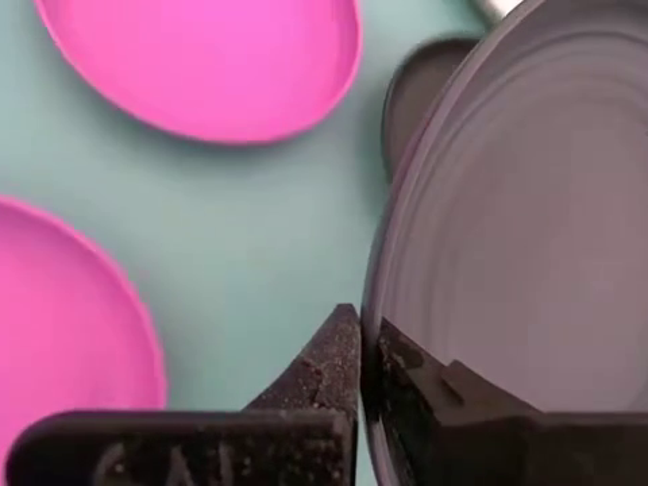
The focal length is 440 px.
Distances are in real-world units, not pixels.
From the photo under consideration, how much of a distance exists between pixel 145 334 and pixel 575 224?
197 mm

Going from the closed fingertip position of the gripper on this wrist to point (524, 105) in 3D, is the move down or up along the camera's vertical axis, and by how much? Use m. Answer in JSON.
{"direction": "up", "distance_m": 0.059}

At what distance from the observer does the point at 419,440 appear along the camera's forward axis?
2.55 inches

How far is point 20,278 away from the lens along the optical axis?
0.706 feet

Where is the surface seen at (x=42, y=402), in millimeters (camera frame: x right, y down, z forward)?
(-137, 78, 207)

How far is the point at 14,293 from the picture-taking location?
21.3cm

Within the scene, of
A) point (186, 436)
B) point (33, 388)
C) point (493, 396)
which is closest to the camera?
point (186, 436)

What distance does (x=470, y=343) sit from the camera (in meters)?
0.131

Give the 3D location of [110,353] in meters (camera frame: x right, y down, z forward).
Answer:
(-0.110, 0.057, 0.221)

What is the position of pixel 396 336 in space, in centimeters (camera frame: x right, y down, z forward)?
(1.4, 1.8, 8.6)

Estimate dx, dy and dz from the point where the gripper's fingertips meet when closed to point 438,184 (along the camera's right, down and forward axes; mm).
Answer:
(23, -35, 12)

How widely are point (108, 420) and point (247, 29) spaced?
311mm

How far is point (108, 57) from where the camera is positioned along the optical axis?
0.254m

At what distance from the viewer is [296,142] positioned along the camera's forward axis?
0.970 feet

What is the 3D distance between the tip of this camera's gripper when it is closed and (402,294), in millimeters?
18

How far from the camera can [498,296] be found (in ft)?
0.444

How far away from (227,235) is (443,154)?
17.1 centimetres

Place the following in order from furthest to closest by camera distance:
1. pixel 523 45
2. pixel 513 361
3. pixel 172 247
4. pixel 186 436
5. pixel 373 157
pixel 373 157 → pixel 172 247 → pixel 513 361 → pixel 523 45 → pixel 186 436

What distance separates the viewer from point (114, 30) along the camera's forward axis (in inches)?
10.27

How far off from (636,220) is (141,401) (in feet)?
0.756

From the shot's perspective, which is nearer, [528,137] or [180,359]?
[528,137]

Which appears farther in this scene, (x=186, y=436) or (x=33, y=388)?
(x=33, y=388)

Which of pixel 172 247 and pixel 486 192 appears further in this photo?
pixel 172 247

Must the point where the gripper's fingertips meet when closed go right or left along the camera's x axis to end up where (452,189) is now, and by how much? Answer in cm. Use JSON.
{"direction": "right", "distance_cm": 2.9}

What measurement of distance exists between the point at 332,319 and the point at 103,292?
0.556 ft

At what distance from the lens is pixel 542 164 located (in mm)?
142

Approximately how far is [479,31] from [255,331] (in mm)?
330
